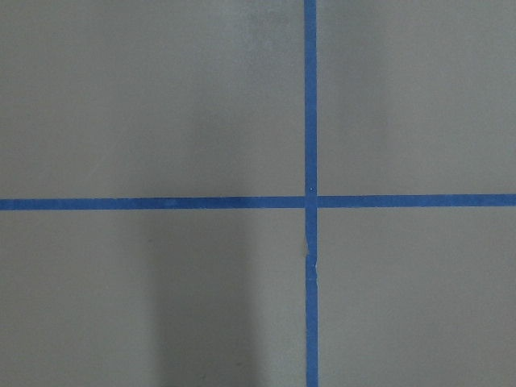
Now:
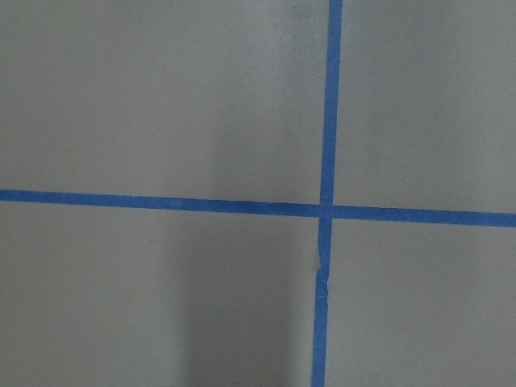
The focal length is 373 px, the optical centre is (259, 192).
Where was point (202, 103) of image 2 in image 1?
[190, 107]
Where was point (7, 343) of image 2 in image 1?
[12, 347]
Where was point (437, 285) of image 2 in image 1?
[412, 262]
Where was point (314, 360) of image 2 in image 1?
[307, 337]
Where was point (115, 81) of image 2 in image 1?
[103, 88]
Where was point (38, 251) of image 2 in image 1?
[37, 257]
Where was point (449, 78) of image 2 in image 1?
[414, 76]
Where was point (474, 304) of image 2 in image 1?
[444, 275]
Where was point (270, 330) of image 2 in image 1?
[266, 313]
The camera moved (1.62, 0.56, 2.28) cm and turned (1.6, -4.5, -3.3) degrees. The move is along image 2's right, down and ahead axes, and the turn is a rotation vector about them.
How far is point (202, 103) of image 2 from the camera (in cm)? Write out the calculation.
Match in image 1: (190, 107)
Lens distortion: small
With the camera's turn undone = (190, 107) rotated by (-1.6, 4.5, 3.3) degrees = (225, 116)
Shift in x = 225 - 202 = 23 px
Pixels from centre = 225 - 259 = -34 px
Depth = (focal length × move right - pixels from centre × move ahead) / shift = (373 × 1.62 - (-34) × 2.28) / 23 = (604.26 - (-77.52)) / 23 = 681.78 / 23 = 29.6 cm
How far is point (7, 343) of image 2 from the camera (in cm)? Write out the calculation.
Match in image 1: (12, 347)
Lens distortion: small
With the camera's turn undone = (12, 347) rotated by (-1.6, 4.5, 3.3) degrees = (41, 338)
Shift in x = 41 - 7 = 34 px
Pixels from centre = 41 - 259 = -218 px
Depth = (focal length × move right - pixels from centre × move ahead) / shift = (373 × 1.62 - (-218) × 2.28) / 34 = (604.26 - (-497.04)) / 34 = 1101.3 / 34 = 32.4 cm
